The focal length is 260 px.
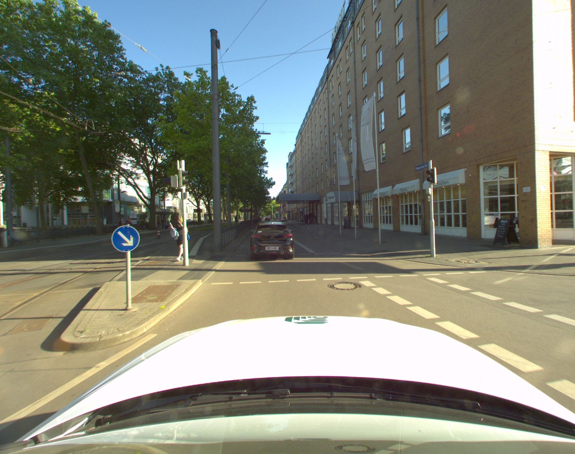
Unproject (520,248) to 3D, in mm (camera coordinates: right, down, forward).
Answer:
(9303, 837, 9970)

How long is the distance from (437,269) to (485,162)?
27.0 feet

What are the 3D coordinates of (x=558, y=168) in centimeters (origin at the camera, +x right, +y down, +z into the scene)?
(1200, -257, 1083)

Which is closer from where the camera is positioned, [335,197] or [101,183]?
[335,197]

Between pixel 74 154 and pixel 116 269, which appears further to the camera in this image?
pixel 74 154

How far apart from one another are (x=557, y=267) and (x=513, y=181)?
22.7 feet

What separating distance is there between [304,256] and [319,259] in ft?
3.51

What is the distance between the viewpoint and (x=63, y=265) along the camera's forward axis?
9830 mm

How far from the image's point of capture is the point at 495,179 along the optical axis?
12.2 metres

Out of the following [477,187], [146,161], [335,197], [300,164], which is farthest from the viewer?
[300,164]

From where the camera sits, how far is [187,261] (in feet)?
29.4

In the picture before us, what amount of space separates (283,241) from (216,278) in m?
3.12

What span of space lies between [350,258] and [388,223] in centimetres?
1400

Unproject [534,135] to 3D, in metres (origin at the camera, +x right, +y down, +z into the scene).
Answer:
(9.80, -3.59, 9.70)

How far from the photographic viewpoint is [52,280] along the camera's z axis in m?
7.32

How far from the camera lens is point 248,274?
7414 millimetres

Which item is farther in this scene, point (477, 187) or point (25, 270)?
point (477, 187)

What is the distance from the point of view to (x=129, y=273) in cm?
751

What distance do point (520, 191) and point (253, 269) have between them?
11.3 m

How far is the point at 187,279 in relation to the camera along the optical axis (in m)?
6.38

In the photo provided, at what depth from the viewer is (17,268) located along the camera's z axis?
957 cm

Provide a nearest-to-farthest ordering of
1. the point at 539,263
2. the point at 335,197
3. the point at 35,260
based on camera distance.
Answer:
the point at 539,263, the point at 35,260, the point at 335,197

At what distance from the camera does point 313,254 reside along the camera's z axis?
1128 centimetres
